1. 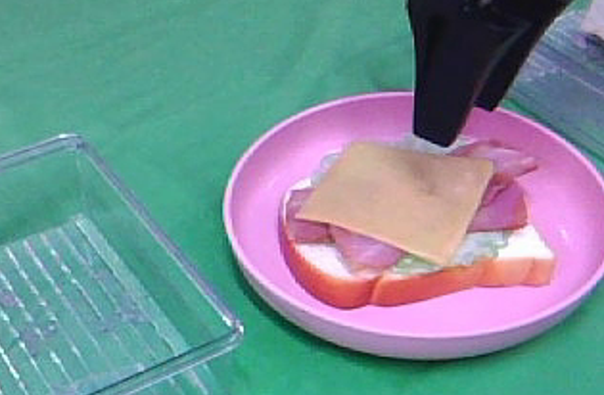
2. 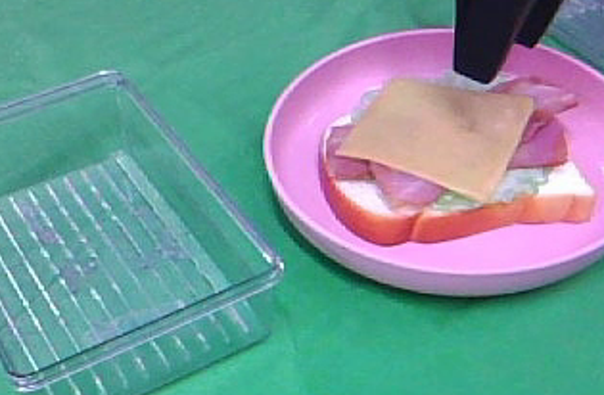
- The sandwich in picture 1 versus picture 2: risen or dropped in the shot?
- Dropped
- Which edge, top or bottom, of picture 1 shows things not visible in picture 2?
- Top
